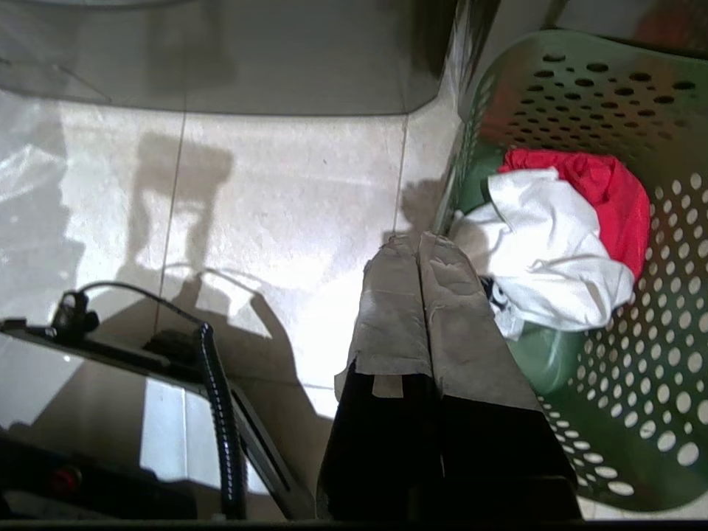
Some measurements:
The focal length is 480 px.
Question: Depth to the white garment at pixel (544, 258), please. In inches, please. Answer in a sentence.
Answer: The white garment at pixel (544, 258) is at a depth of 22.7 inches.

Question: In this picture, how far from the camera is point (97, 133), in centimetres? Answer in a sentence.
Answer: The distance from the camera to point (97, 133) is 77.1 centimetres.

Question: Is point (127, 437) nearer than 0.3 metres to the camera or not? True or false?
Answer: false

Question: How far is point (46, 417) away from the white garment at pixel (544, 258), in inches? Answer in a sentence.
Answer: The direct distance between point (46, 417) and the white garment at pixel (544, 258) works out to 22.8 inches.

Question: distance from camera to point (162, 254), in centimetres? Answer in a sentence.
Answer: Point (162, 254) appears at a camera distance of 75.5 centimetres.

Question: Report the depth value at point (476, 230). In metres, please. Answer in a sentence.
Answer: The camera sees point (476, 230) at a depth of 0.609 metres.

